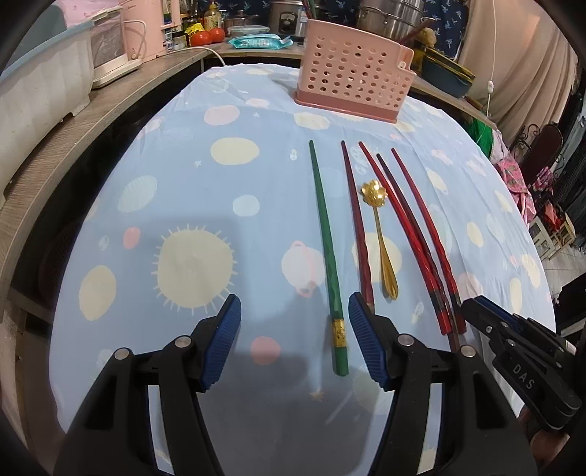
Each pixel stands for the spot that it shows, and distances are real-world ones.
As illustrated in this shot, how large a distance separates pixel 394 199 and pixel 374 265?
8.5 cm

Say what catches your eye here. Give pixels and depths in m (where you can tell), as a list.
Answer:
- wooden counter [109,109]
- green chopstick [322,227]: 0.188 m
- blue patterned tablecloth [219,204]: 0.188 m
- gold flower-bowled spoon [381,234]: 0.193 m

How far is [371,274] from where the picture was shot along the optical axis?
17.0 centimetres

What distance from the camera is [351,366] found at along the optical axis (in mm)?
131

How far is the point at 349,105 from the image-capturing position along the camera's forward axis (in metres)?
0.31

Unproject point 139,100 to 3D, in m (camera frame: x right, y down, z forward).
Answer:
(-0.270, -0.239, 0.270)

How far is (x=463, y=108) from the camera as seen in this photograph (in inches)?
21.38

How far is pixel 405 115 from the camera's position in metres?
0.36

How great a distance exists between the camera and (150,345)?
4.68 inches

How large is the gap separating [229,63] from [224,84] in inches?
13.42

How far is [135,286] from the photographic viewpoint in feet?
0.45

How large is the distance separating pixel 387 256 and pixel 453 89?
0.89m

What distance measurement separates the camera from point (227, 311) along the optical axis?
0.10 m

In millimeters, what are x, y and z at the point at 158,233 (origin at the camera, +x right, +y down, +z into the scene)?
(-113, -4, 164)

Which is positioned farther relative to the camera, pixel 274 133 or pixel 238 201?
pixel 274 133

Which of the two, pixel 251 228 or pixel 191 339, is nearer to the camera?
pixel 191 339

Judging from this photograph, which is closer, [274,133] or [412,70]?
[274,133]

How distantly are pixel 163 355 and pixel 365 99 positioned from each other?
0.39 metres
